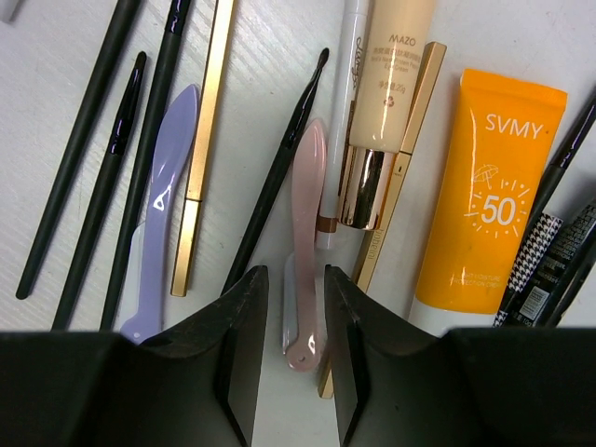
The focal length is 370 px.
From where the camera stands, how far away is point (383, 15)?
11.9 centimetres

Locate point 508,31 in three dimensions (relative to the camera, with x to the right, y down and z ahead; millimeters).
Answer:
(79, -70, 134)

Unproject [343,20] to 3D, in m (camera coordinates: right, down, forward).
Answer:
(0.017, -0.070, 0.127)

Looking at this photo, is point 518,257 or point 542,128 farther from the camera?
point 518,257

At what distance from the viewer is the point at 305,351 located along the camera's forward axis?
158 mm

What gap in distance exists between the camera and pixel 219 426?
0.07 meters

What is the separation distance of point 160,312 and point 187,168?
6.0 centimetres

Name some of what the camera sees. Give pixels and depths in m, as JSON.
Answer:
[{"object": "beige tube", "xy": [396, 74], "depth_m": 0.121}, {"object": "makeup", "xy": [372, 93], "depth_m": 0.123}, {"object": "white pencil", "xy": [345, 84], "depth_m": 0.130}, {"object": "orange tube", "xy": [490, 199], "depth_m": 0.135}]

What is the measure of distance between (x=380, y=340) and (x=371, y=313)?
0.065ft

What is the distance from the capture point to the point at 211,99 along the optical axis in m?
0.13

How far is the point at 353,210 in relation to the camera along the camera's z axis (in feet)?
0.44

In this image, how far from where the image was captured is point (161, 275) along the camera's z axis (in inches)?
5.65

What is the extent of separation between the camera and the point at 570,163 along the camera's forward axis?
0.494 feet

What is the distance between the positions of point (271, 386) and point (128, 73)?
0.457ft

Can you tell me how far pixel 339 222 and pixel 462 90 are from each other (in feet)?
0.21

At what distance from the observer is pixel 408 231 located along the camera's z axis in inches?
5.93

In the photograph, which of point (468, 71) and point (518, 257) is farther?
point (518, 257)

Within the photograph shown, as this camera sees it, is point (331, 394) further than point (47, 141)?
Yes
